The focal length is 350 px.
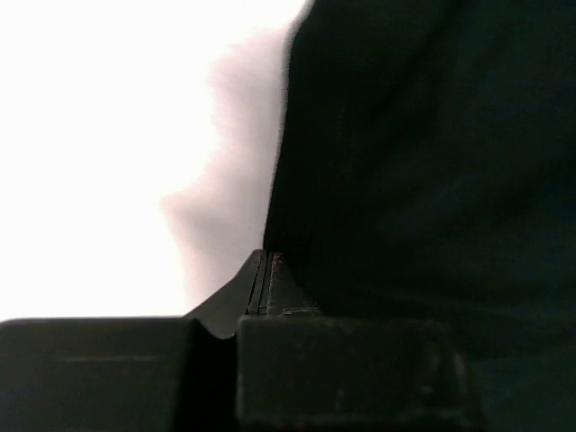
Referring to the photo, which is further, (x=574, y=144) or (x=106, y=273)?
(x=106, y=273)

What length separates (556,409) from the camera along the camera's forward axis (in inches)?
6.59

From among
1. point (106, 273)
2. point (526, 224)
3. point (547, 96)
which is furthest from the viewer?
point (106, 273)

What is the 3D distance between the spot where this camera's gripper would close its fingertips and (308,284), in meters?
0.02

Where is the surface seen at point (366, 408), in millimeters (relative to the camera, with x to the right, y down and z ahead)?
(7, 16, 29)

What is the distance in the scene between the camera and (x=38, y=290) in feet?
0.58

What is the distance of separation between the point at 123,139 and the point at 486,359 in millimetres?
181

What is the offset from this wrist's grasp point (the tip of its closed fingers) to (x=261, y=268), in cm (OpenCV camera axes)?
(-0.1, 0.0, -3.1)

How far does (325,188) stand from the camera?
0.13m

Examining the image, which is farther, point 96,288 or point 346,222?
point 96,288

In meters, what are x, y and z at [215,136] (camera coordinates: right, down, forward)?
(-0.024, -0.030, 0.128)

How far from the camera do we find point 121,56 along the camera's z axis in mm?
120

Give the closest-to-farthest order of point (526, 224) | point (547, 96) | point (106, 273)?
point (547, 96) < point (526, 224) < point (106, 273)

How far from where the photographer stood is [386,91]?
0.377ft

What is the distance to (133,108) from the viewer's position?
0.418 feet

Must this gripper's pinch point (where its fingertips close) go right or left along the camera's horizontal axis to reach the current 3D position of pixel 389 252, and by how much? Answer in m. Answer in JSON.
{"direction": "right", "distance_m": 0.048}

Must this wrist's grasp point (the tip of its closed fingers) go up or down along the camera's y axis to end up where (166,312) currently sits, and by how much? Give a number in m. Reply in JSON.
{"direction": "down", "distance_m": 0.029}

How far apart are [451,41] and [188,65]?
8.3 centimetres

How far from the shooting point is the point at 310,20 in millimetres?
107

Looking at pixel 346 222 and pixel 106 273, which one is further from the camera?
pixel 106 273

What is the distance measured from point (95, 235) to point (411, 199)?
0.440 ft

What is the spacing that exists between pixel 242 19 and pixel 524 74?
0.288 ft

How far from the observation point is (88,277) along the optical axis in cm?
16.9

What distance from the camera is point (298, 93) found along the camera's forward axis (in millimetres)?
118

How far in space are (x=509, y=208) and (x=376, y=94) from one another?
0.212 feet

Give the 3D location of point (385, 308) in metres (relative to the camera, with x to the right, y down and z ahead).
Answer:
(0.045, 0.039, 0.153)

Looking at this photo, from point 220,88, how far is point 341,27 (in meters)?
0.04
